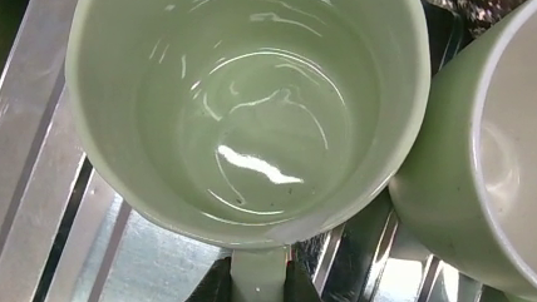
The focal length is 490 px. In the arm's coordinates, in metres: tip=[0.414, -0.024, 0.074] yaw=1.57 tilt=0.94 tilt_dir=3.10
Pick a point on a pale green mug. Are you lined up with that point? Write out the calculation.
Pale green mug: at (247, 67)
Where the gripper would land, going straight down: (261, 272)
Offset right in the image ≈ -0.004 m
Offset up in the image ≈ 0.066 m
Image right, in the arm's axes = (cos(yaw), sin(yaw)) = (cos(1.57), sin(1.57)) = (0.001, 1.000)
Image up, in the arm's axes = (-sin(yaw), cos(yaw)) = (-1.000, 0.001)
Move = offset right × image right + offset up × image up = -0.004 × (0.001, 1.000) + 0.066 × (-1.000, 0.001) = (-0.066, -0.004) m
Goal = tip + move = (0.414, -0.024) + (-0.066, -0.004) = (0.348, -0.028) m
Distance to move = √((-0.066)² + (-0.004)²) = 0.066 m
Lined up (within 0.02 m)? 0.066 ≥ 0.02, so no
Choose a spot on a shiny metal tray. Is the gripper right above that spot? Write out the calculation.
Shiny metal tray: at (13, 253)
Where the gripper would land, going straight down: (261, 272)
Offset right in the image ≈ -0.101 m
Offset up in the image ≈ 0.004 m
Image right, in the arm's axes = (cos(yaw), sin(yaw)) = (cos(1.57), sin(1.57)) = (0.001, 1.000)
Image up, in the arm's axes = (-sin(yaw), cos(yaw)) = (-1.000, 0.001)
Move = offset right × image right + offset up × image up = -0.101 × (0.001, 1.000) + 0.004 × (-1.000, 0.001) = (-0.004, -0.101) m
Goal = tip + move = (0.414, -0.024) + (-0.004, -0.101) = (0.410, -0.125) m
Distance to move = √((-0.004)² + (-0.101)²) = 0.101 m
Lined up (within 0.02 m)? 0.101 ≥ 0.02, so no
